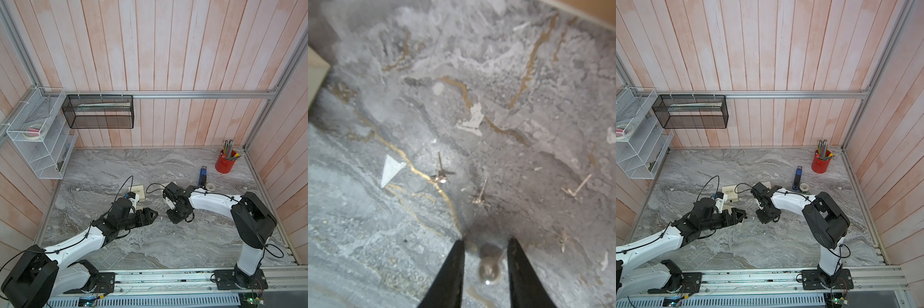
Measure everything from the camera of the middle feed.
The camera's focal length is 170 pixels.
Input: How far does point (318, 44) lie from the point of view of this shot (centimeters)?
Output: about 8.1 centimeters
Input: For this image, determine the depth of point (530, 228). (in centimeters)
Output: about 9.0 centimeters
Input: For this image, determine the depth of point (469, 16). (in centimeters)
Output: about 6.5 centimeters
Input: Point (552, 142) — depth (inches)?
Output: about 2.9 inches
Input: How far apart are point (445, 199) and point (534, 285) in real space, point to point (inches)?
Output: about 2.1 inches
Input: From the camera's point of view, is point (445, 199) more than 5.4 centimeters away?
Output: yes
